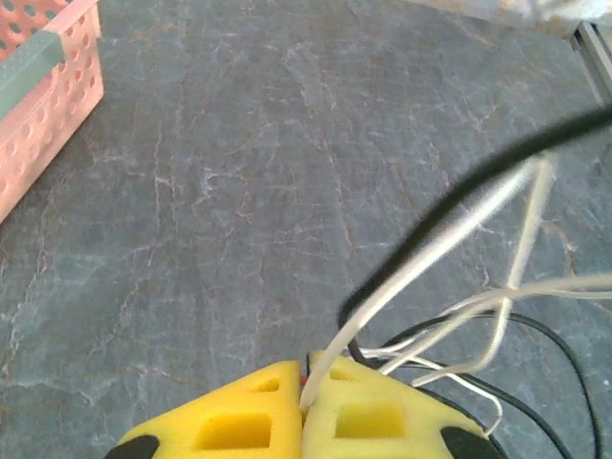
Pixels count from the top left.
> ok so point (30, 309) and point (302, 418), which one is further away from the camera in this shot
That would be point (30, 309).
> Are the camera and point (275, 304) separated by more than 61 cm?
Nope.
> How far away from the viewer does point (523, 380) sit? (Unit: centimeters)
It's about 24.7 cm away.
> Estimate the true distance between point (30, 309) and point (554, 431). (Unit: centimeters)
Roughly 27.4 cm in a straight line.
